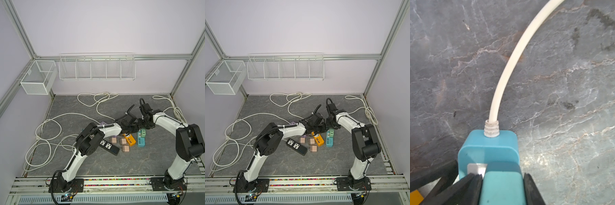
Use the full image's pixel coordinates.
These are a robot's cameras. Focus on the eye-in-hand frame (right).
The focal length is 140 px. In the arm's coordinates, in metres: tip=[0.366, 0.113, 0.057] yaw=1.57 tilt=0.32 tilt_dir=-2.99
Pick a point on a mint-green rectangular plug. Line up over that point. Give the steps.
Mint-green rectangular plug: pixel (502, 197)
Where the gripper would land: (499, 182)
Error right in the image ≈ 0.003 m
Error up in the image ≈ 0.006 m (measured parallel to the ground, though from here the point appears below the landing spot)
Image right, in the arm's axes = (cos(yaw), sin(yaw)) = (cos(1.57), sin(1.57)) = (0.001, 1.000)
Image up, in the arm's axes = (-sin(yaw), cos(yaw)) = (-1.000, 0.001)
Move = error right × image right + error up × image up = 0.003 × (0.001, 1.000) + 0.006 × (-1.000, 0.001) = (-0.006, 0.003) m
Goal = tip + move = (0.366, 0.113) + (-0.006, 0.003) = (0.360, 0.116) m
Distance to move = √((-0.006)² + 0.003²) = 0.007 m
Lined up already (within 0.02 m)? 0.007 < 0.02, so yes
